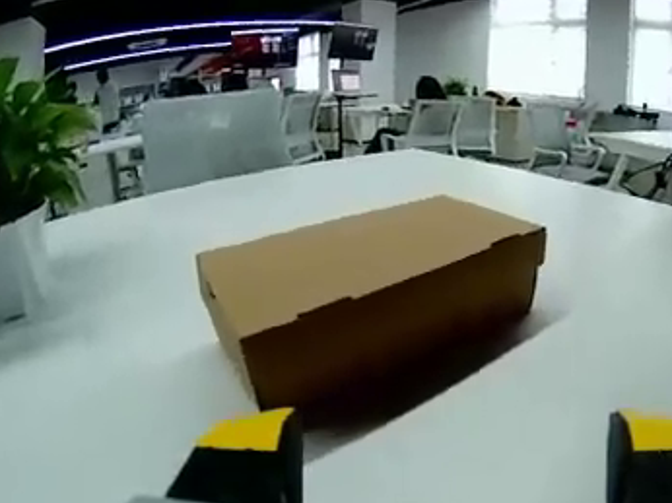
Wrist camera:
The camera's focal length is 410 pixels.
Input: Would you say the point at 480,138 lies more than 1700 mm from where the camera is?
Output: Yes
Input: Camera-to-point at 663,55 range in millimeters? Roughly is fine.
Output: Approximately 3386 mm
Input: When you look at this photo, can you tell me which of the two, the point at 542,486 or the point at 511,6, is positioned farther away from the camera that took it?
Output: The point at 511,6
